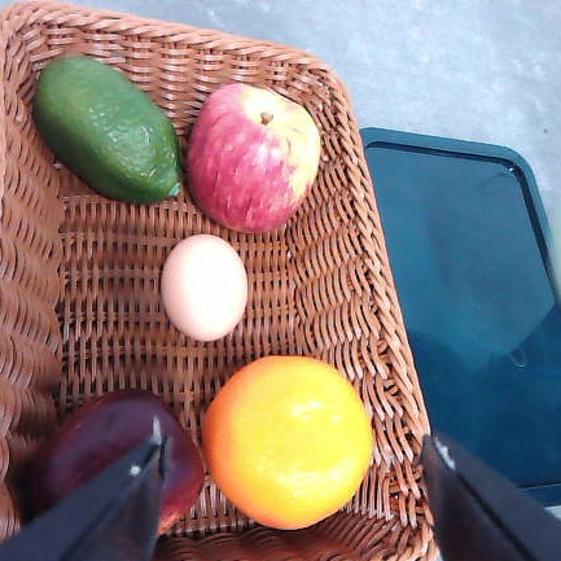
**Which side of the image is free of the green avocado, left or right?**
right

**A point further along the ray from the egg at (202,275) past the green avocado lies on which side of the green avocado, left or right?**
left

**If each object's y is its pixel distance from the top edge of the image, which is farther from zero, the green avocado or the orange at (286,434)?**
the orange

